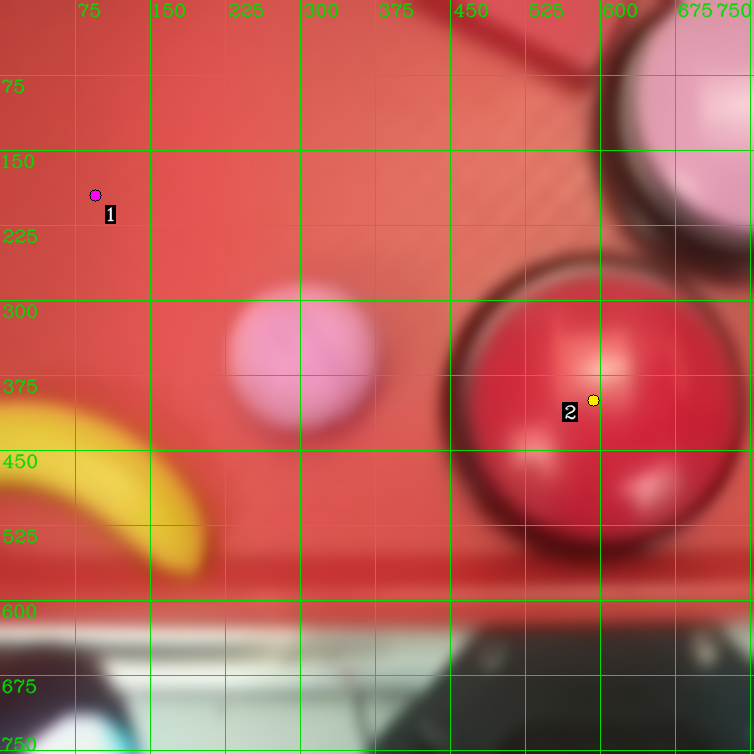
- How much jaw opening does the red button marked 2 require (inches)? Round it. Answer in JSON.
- {"result_in": 3}
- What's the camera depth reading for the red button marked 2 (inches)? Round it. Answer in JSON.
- {"result_in": 10}
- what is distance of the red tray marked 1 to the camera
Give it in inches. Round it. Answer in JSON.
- {"result_in": 11}
